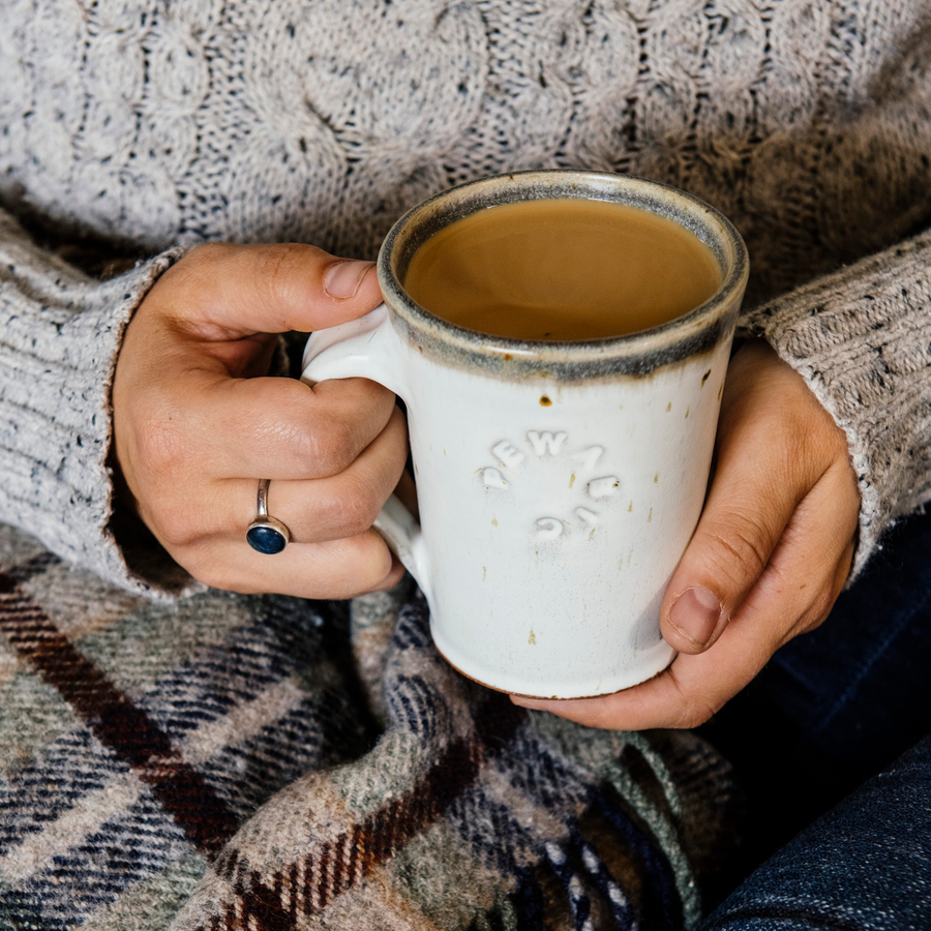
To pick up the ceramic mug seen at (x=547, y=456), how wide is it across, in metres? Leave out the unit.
0.095

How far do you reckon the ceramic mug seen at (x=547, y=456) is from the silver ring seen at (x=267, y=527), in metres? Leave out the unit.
0.089

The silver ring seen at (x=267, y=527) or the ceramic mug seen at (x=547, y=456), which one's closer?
ceramic mug

